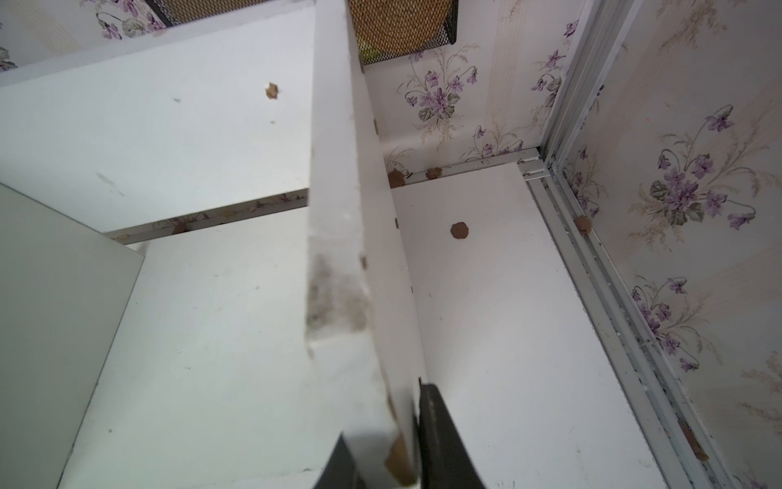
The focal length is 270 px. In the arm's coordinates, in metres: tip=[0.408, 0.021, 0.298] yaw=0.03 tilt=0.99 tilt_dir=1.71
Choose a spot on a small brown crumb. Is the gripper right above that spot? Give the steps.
Small brown crumb: pixel (460, 230)
Where the gripper would land: (407, 403)
Offset right in the image ≈ 0.066 m
Offset up in the image ≈ 0.245 m
Image right, in the arm's axes = (cos(yaw), sin(yaw)) = (cos(0.03), sin(0.03)) = (1.000, 0.030)
Image up, in the arm's axes = (-sin(yaw), cos(yaw)) = (-0.030, 1.000)
Move = offset right · image right + offset up · image up = 0.066 · (1.000, 0.030) + 0.245 · (-0.030, 1.000) = (0.059, 0.247) m
New position = tip + move = (0.408, 0.021) + (0.059, 0.247) = (0.467, 0.268) m
Length of the move = √(0.059² + 0.247²) = 0.254 m
Lined up (within 0.02 m)? 0.254 ≥ 0.02, so no
